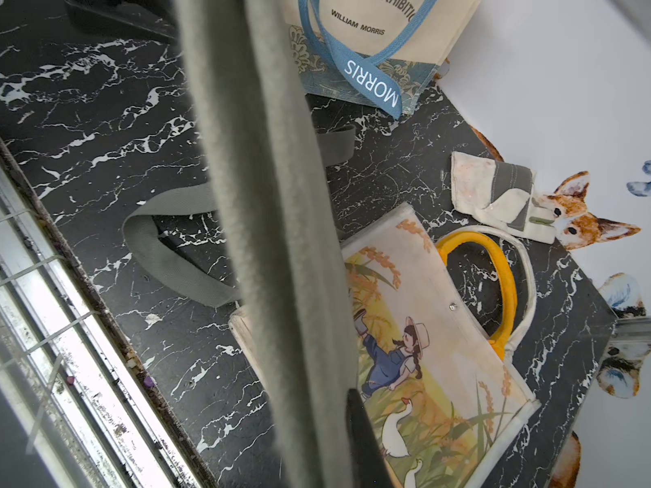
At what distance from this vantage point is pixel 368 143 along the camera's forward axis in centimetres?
48.8

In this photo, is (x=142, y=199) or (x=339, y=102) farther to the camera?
(x=339, y=102)

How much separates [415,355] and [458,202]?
284 mm

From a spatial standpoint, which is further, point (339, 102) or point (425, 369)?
point (339, 102)

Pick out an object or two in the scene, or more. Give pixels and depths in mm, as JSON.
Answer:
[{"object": "flat illustrated tote", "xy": [445, 360], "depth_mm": 357}]

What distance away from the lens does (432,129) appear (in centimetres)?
54.4

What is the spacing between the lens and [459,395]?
345 millimetres

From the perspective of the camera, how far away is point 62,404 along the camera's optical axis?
287 mm

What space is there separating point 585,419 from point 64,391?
78.2 centimetres

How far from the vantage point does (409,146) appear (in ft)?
1.69

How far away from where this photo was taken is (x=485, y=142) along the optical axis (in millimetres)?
591

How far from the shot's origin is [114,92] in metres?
0.40

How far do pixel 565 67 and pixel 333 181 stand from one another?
0.44m

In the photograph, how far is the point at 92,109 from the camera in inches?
15.26

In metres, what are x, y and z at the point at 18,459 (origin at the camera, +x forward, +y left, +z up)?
(0.267, 0.285, -0.188)

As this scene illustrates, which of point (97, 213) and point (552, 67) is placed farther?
point (552, 67)

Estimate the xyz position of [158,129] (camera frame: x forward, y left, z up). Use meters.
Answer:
(0.401, 0.233, 0.150)

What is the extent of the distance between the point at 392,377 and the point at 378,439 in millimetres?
65
